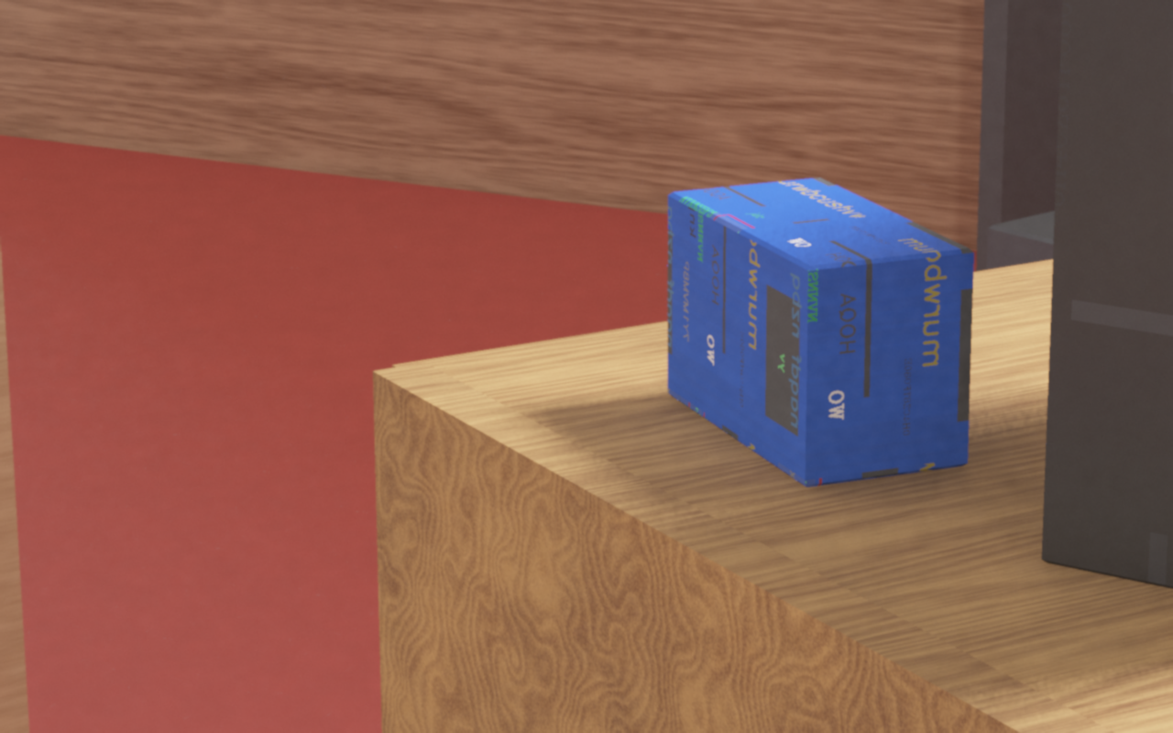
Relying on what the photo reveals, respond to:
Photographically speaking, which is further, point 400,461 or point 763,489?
point 400,461

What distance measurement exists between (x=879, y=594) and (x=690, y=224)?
12.4cm

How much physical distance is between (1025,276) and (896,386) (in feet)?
0.55

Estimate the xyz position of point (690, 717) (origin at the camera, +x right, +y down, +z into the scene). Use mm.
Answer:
(20, 68, 609)

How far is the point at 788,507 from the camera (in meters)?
0.62

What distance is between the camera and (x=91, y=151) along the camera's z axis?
5.49m

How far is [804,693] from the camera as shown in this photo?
571 mm

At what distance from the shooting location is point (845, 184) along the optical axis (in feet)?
15.97

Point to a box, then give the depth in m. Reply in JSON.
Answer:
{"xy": [820, 330], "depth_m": 0.625}

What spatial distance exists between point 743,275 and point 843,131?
13.862 ft

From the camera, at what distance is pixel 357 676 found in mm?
3162

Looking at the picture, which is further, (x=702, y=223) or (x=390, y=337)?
(x=390, y=337)

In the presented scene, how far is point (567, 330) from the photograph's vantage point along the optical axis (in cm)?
437.8

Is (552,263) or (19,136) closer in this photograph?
(552,263)

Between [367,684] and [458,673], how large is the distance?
8.083 feet

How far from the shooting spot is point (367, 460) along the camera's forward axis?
12.558 ft

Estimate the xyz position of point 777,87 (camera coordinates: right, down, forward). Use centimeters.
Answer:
(29.4, -43.0, 488.0)

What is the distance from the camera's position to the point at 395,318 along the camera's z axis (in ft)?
14.57
